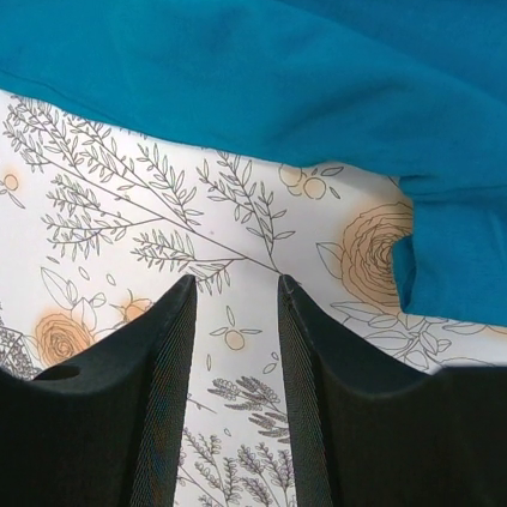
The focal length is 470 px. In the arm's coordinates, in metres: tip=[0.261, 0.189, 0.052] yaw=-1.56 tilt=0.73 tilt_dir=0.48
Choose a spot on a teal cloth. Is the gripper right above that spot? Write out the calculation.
Teal cloth: at (448, 62)
Going straight down, the gripper lands at: (274, 251)
Offset right in the picture ≈ 0.057 m
Offset up in the picture ≈ 0.067 m
Picture right, in the arm's axes = (cos(yaw), sin(yaw)) = (cos(-1.56), sin(-1.56)) = (0.011, -1.000)
Picture up, in the arm's axes = (-sin(yaw), cos(yaw)) = (1.000, 0.011)
Move = offset right · picture right + offset up · picture up = 0.057 · (0.011, -1.000) + 0.067 · (1.000, 0.011) = (0.068, -0.056) m
Goal = tip + move = (0.261, 0.189) + (0.068, -0.056) = (0.329, 0.133) m
Length of the move = √(0.068² + (-0.056)²) = 0.088 m
Lined up (within 0.02 m)? 0.088 ≥ 0.02, so no
